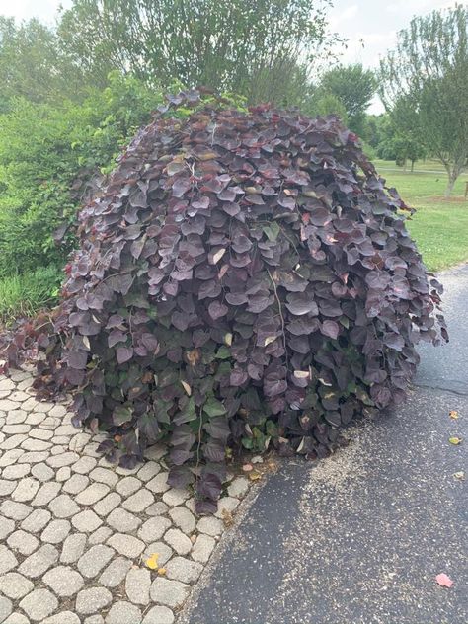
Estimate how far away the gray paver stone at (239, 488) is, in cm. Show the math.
Edges: (227, 487), (248, 487)
Physical span ≈ 8.9 cm
Span in pixels = 248 − 227 = 21 px
Focal length ≈ 460 px
Depth = focal length × physical span / span in pixels = 460 × 8.9 / 21 = 195.0 cm
